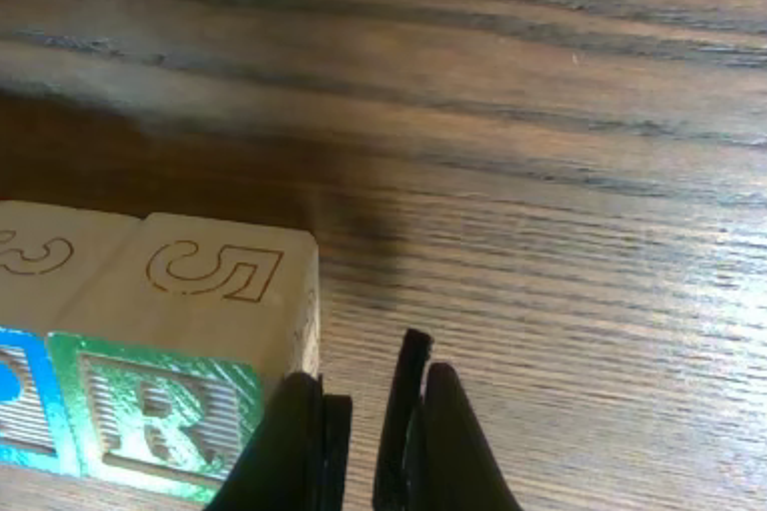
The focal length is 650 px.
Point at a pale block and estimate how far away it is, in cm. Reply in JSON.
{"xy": [187, 329], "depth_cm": 8.8}
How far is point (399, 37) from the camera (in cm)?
8.9
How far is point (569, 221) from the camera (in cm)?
9.6
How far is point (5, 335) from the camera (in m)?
0.089
